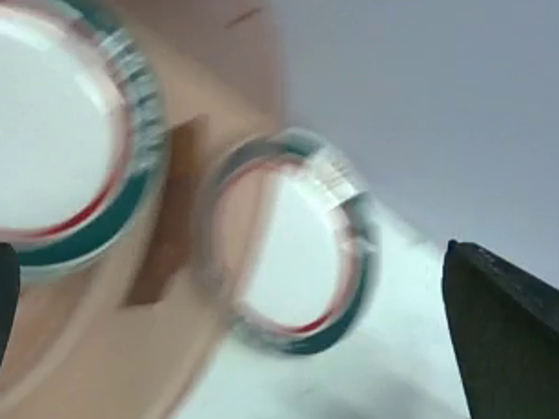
How far off is the point at [527, 197] from whoever took this picture? Roughly is fine. Write numbers in words.
sixty-two centimetres
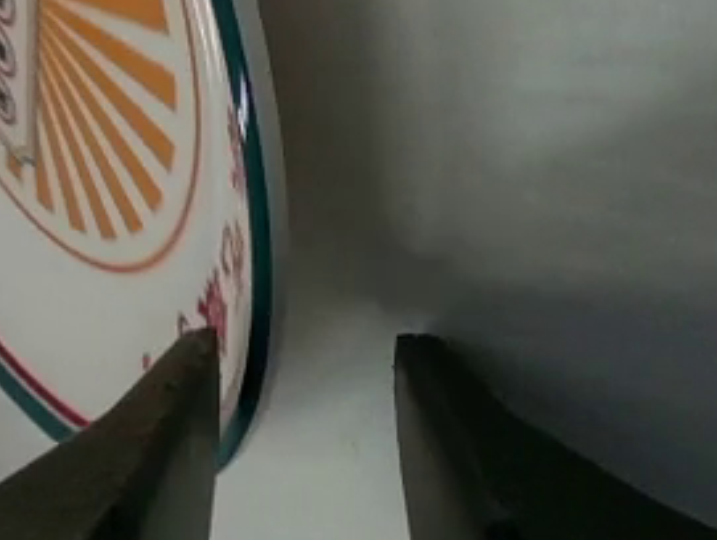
How far off is the point at [472, 141] from whoever took this picture? Roughly is fine. Write numbers in words.
twelve centimetres
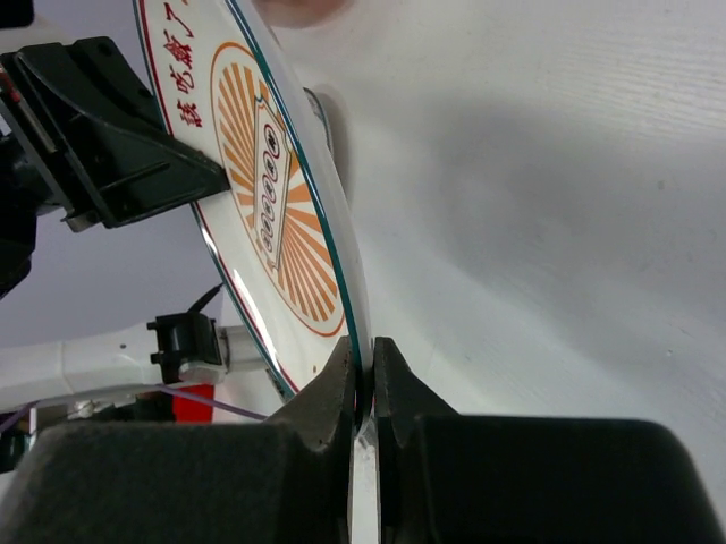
How far off is the point at [38, 99] from whoever took this picture? Roughly is fine. Write numbers in words.
twenty-four centimetres
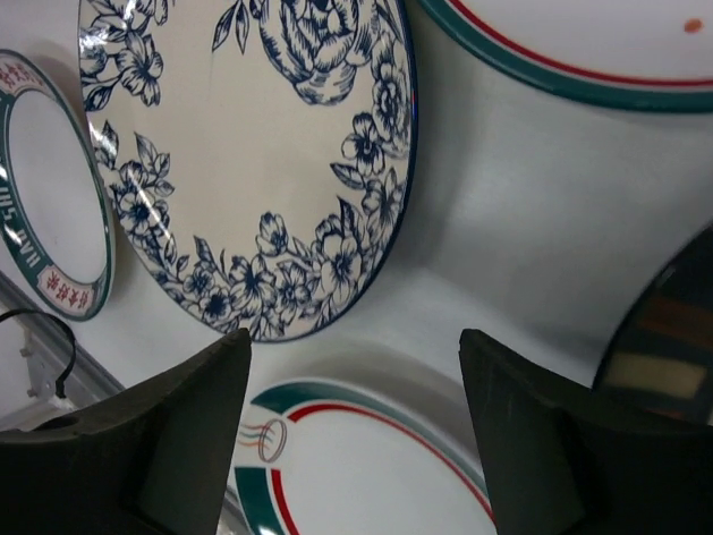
How far off is the point at [91, 180] from whoever took this picture? Roughly is fine. Write numbers in words.
thirty-one centimetres
